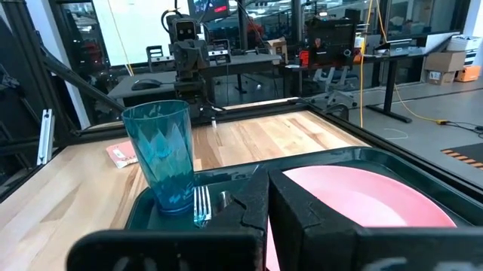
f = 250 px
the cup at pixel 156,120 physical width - 73 mm
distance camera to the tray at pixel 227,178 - 445 mm
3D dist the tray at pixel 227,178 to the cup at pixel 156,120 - 187 mm
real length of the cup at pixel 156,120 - 170 mm
